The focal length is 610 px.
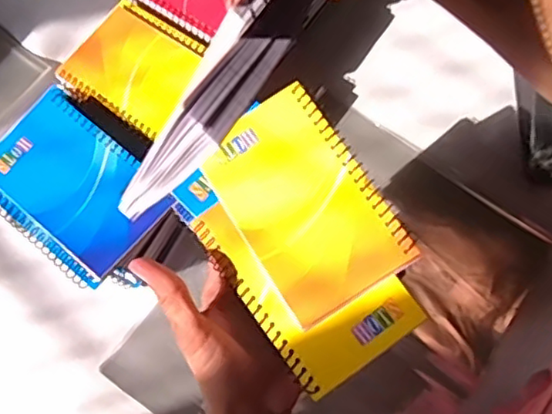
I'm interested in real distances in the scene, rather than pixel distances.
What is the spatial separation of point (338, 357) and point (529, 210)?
0.936ft

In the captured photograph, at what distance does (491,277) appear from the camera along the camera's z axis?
0.53m

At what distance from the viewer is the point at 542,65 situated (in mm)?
360

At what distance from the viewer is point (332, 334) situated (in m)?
0.35

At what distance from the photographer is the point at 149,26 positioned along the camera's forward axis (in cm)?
50.8

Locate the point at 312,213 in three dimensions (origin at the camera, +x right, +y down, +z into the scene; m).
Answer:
(0.021, 0.004, 0.362)

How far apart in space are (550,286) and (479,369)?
0.09m

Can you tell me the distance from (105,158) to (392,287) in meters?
0.23

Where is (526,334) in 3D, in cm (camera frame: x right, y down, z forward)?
(20.9, 10.7, 51.1)

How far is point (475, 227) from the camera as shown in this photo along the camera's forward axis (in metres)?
0.54

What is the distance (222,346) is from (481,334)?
0.874 feet

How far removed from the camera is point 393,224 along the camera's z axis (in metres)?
0.35

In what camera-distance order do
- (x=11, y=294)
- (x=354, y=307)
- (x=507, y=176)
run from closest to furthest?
(x=354, y=307)
(x=11, y=294)
(x=507, y=176)

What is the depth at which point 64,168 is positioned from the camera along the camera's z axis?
1.460 feet

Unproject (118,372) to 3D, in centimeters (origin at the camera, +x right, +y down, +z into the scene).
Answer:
(-13.0, 13.6, 49.4)

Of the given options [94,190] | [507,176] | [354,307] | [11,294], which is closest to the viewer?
[354,307]

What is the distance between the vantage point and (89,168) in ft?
1.47

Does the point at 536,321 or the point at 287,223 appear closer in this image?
the point at 287,223

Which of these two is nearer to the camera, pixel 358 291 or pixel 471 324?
pixel 358 291

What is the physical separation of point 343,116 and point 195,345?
310 mm

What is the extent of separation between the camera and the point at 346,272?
1.163 feet
